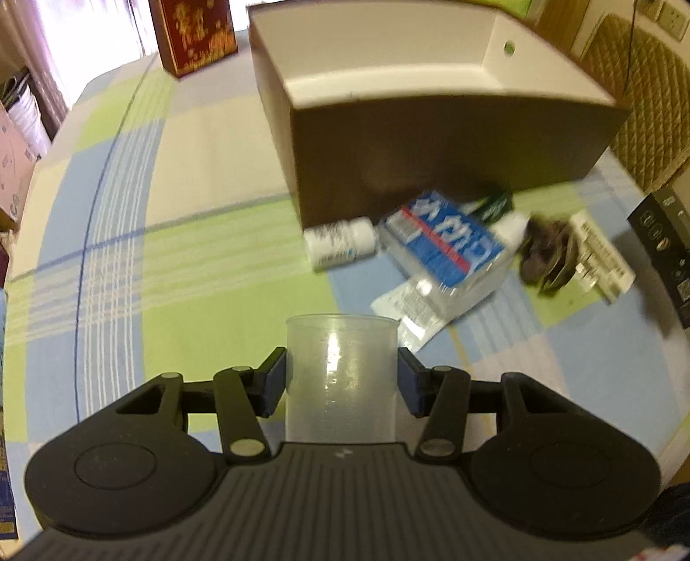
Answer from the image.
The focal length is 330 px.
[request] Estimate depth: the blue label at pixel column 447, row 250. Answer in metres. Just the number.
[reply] 0.196
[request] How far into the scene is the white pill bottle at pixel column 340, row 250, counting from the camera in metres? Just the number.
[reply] 0.225
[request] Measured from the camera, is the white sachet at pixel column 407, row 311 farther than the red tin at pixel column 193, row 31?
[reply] nope
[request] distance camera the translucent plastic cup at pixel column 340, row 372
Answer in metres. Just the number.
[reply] 0.119
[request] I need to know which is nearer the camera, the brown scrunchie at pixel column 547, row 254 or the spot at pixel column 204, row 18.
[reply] brown scrunchie at pixel column 547, row 254
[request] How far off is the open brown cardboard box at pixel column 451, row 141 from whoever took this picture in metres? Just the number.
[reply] 0.189
